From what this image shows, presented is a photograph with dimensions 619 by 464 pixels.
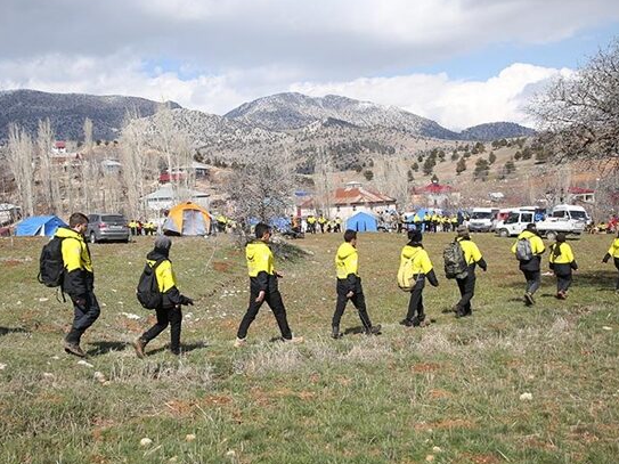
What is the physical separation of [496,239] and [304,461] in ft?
133

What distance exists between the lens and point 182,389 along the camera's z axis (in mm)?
6872

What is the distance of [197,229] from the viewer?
45303 mm

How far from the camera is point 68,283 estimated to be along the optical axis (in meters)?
8.10

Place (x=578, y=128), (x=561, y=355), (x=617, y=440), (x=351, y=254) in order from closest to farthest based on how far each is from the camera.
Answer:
(x=617, y=440) → (x=561, y=355) → (x=351, y=254) → (x=578, y=128)

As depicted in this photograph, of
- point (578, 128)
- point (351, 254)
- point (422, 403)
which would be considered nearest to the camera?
point (422, 403)

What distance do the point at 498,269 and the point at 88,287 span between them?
67.4 feet

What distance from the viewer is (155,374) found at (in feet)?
25.4

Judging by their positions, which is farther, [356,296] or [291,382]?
[356,296]

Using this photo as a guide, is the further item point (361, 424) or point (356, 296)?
point (356, 296)

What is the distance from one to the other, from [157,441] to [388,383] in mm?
3229

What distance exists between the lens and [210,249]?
94.7 ft

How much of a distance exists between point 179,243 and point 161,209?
3836 cm

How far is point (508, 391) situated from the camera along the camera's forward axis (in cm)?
691

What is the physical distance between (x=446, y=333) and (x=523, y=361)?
244 centimetres

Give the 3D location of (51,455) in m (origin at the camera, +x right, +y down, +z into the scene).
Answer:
(-2.35, 2.04, 4.83)

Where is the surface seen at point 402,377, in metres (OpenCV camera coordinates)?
(1.27, 1.99, 7.47)

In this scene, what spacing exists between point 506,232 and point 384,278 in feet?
88.2

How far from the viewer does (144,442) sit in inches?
204

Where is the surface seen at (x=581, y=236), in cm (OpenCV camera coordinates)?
(2135, 38, 4390)

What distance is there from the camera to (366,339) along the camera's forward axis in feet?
34.0

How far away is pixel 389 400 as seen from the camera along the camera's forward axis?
6.51 metres

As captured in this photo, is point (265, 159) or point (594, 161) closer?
point (594, 161)
